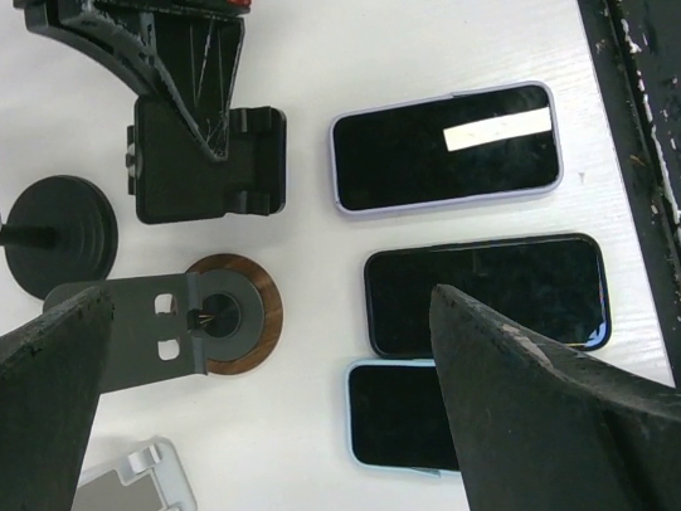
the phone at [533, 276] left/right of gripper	Right
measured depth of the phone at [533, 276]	13.8 inches
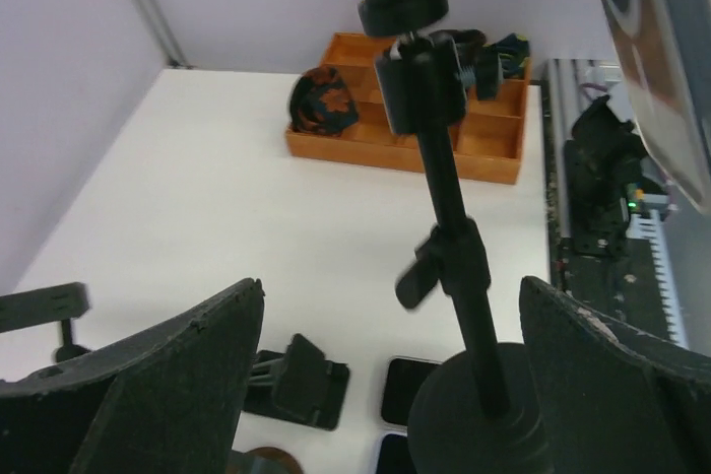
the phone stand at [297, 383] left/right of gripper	Left
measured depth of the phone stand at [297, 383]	16.4 inches
